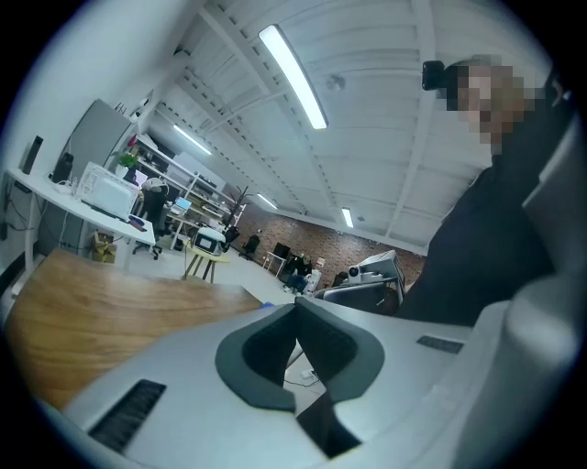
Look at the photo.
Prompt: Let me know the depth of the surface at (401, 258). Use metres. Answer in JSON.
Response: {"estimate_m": 3.755}

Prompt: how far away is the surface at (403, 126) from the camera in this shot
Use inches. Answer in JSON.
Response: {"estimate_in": 46.6}

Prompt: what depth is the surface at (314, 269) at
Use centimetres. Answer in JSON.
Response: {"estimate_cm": 447.0}

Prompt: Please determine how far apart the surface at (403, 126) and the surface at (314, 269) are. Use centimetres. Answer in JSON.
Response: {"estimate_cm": 420.1}

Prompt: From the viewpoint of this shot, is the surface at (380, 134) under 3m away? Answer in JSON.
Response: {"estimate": true}

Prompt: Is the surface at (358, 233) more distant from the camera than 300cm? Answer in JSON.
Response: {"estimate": true}

